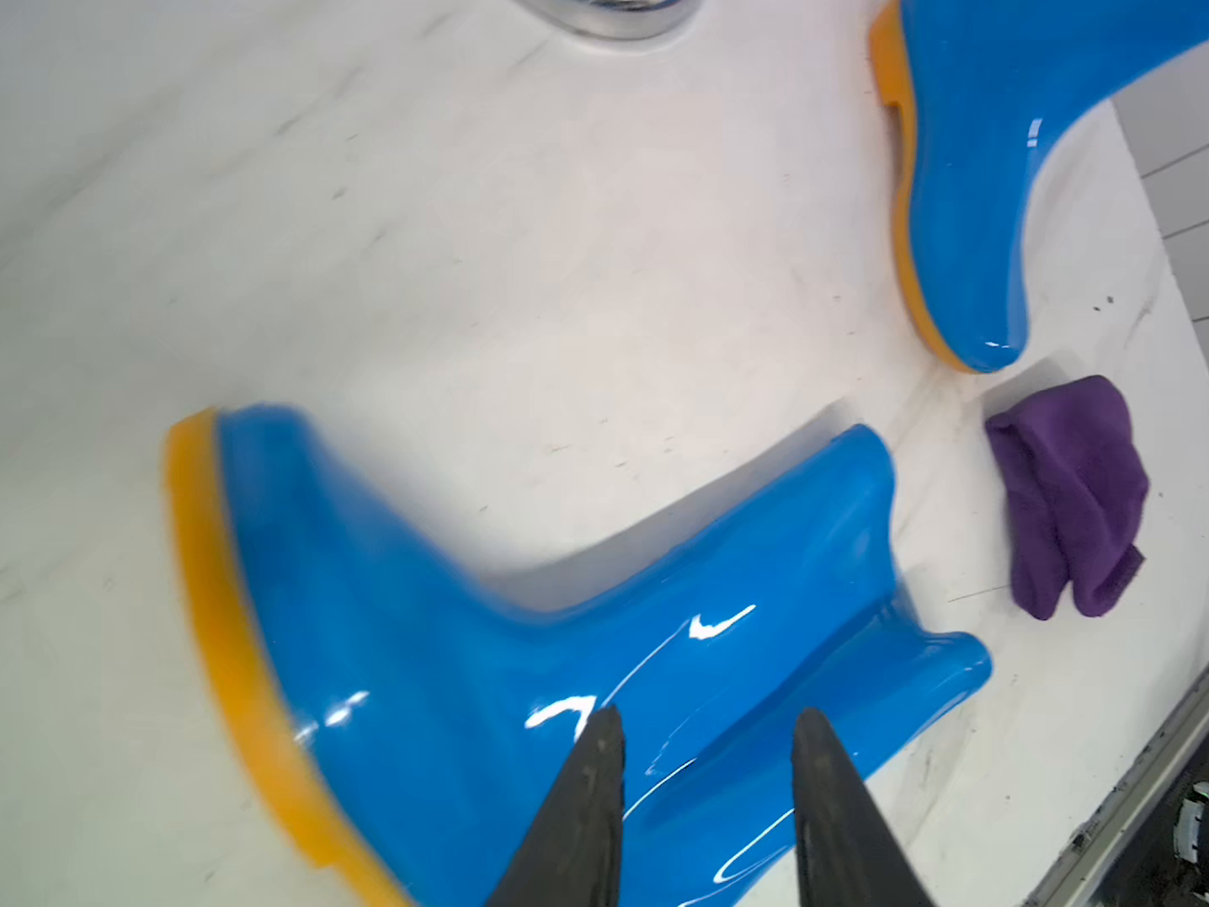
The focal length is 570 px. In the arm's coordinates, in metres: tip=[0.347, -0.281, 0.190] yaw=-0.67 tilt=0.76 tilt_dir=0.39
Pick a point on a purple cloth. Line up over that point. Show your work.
Purple cloth: at (1073, 498)
Where the gripper would land: (532, 610)
Error right in the image ≈ 0.306 m
Error up in the image ≈ 0.044 m
Image right, in the arm's axes = (cos(yaw), sin(yaw)) = (cos(-0.67), sin(-0.67)) = (0.784, -0.621)
Image up, in the arm's axes = (-sin(yaw), cos(yaw)) = (0.621, 0.784)
Move = error right × image right + error up × image up = 0.306 × (0.784, -0.621) + 0.044 × (0.621, 0.784) = (0.267, -0.156) m
Target = tip + move = (0.347, -0.281) + (0.267, -0.156) = (0.614, -0.437) m
Distance to move = √(0.267² + (-0.156)²) = 0.309 m
Lined up before moving (within 0.02 m)? 0.309 ≥ 0.02, so no
